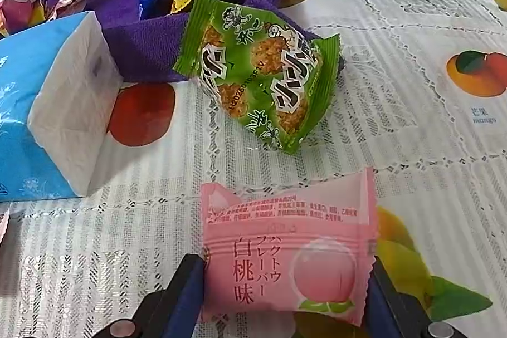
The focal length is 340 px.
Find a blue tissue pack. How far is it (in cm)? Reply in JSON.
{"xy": [10, 122], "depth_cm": 10.5}
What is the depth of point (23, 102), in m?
0.11
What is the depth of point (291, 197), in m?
0.12
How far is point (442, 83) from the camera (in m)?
0.18
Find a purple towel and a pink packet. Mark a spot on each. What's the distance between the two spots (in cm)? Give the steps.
Purple towel: at (142, 47), depth ≈ 17.5 cm
Pink packet: at (301, 248), depth ≈ 10.6 cm
Gap across the image ≈ 12.8 cm
Depth gap = 17.5 − 10.6 = 6.9 cm
Straight-line distance = √(gap across the image² + depth gap²) = √(12.8² + 6.9²) = 14.5 cm
